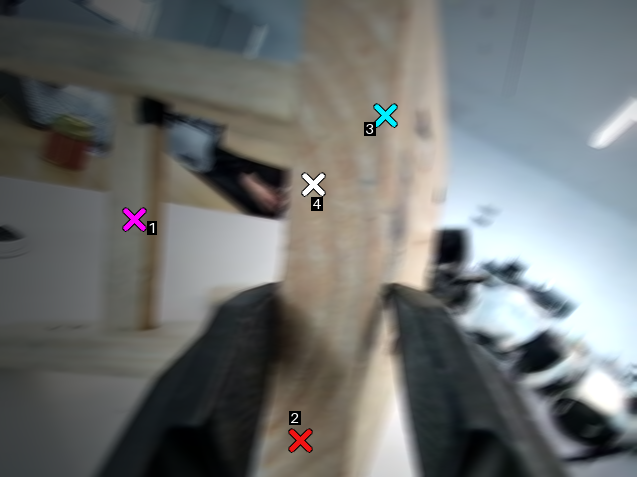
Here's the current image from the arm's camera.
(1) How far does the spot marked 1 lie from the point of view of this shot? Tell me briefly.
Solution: Estimated at 5.0 inches.
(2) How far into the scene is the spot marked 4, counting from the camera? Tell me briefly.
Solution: 3.3 inches or so.
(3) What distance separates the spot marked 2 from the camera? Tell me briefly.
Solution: Roughly 3.8 inches from the viewpoint.
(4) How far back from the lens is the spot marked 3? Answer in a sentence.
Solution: The camera is 3.1 inches from the spot marked 3.
